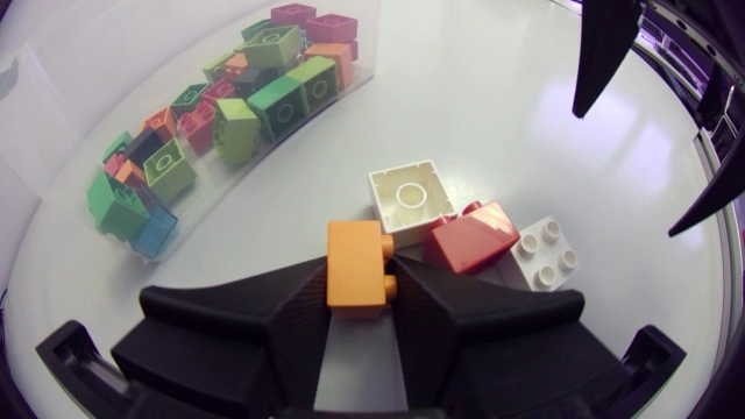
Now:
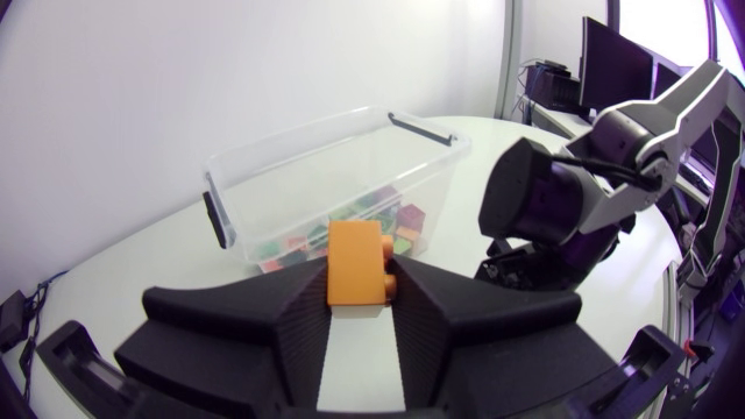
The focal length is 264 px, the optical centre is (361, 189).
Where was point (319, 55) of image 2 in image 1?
out of view
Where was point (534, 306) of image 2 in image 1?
on the gripper
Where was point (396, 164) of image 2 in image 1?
out of view
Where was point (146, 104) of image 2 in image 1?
out of view
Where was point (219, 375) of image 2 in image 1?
on the gripper
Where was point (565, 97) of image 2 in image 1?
out of view
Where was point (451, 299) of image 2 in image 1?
on the gripper
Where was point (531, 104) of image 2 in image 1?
out of view
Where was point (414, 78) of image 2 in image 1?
out of view
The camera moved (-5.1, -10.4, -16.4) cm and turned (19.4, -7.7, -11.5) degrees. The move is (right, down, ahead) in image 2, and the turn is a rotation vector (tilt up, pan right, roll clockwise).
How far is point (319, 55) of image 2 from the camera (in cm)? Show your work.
In image 1: out of view, so can't triangulate
Depth ≈ 57.6 cm
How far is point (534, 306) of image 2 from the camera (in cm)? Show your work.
In image 1: it moves with the camera, so can't triangulate
Depth ≈ 3.7 cm
